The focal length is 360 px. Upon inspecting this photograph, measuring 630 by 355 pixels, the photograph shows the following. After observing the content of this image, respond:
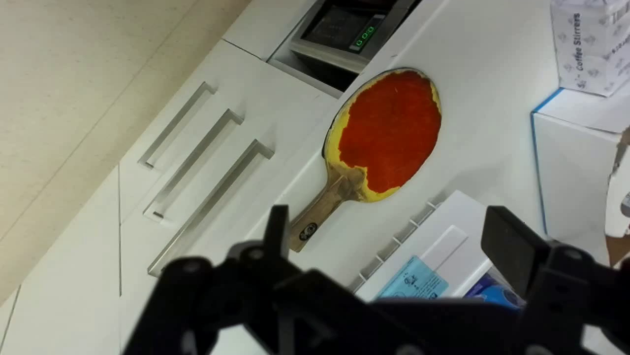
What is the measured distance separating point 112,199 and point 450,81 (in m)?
0.961

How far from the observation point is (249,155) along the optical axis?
535 mm

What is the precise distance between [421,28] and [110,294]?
707 mm

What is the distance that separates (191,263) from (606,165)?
23.52 inches

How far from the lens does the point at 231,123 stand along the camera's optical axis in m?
0.663

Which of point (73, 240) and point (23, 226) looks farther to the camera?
point (23, 226)

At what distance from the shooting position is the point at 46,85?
3.825ft

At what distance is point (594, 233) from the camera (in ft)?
2.088

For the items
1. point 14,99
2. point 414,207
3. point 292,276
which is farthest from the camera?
point 14,99

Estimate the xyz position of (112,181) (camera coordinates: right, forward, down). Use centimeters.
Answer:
(-64.1, 113.7, 0.8)

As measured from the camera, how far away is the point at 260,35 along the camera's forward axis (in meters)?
0.930

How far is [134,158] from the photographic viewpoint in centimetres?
110.2

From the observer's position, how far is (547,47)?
52.2cm

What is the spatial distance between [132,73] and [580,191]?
1316mm

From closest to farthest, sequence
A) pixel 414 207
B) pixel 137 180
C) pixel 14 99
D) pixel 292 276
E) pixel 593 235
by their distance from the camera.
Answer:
pixel 292 276 < pixel 414 207 < pixel 593 235 < pixel 137 180 < pixel 14 99

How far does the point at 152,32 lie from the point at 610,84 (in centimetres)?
125.0

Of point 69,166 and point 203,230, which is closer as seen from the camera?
point 203,230

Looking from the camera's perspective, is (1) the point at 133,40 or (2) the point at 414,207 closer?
(2) the point at 414,207

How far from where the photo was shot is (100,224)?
98.0 centimetres

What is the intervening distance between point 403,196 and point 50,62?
121.3cm

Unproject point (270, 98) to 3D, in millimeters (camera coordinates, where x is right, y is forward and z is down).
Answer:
(-82, 647, -144)

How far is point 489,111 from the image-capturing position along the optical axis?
1.724ft

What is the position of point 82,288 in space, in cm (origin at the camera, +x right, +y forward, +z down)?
(-52.7, 81.6, 24.6)
